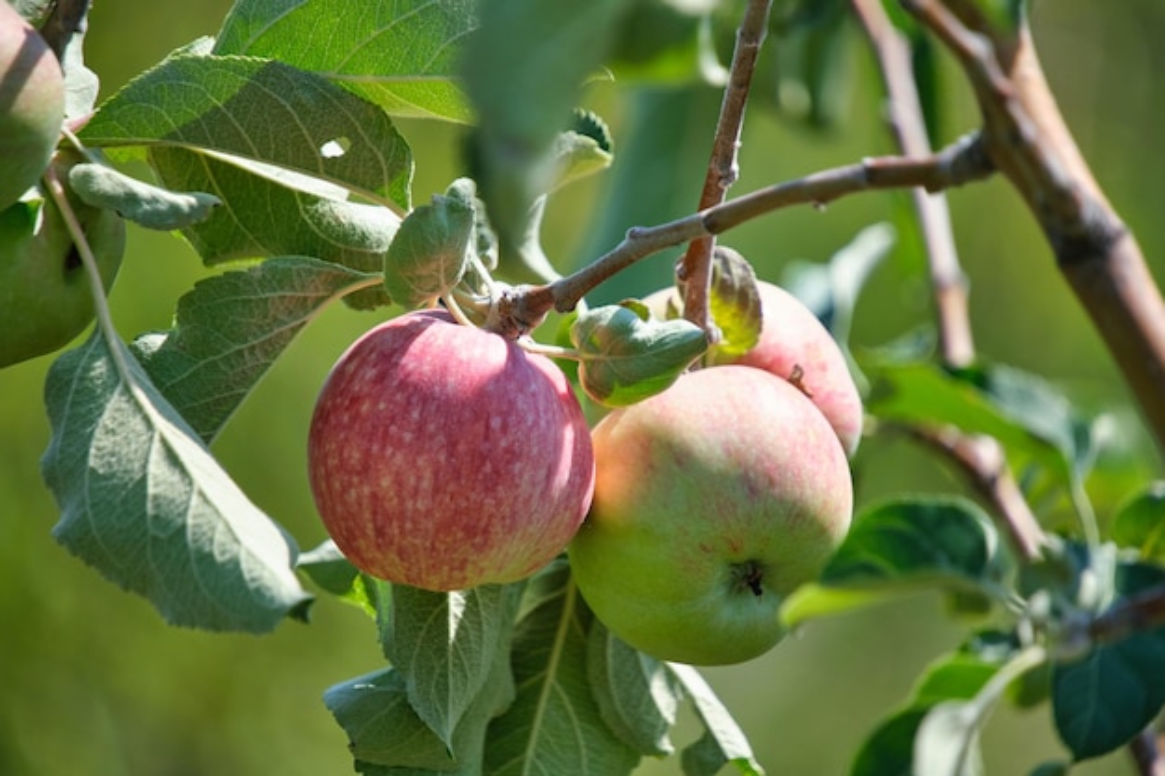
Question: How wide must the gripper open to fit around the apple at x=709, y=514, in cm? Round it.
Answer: That'd be about 7 cm.

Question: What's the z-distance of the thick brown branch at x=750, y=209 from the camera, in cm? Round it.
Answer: About 55 cm.

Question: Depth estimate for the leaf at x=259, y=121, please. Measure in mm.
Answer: 550 mm, roughly.

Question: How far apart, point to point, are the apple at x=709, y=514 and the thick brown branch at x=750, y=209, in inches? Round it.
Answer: They're about 3 in apart.

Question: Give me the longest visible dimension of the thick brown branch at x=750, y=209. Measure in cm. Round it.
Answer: 12 cm, roughly.

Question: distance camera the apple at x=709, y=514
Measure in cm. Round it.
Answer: I'd estimate 55 cm.

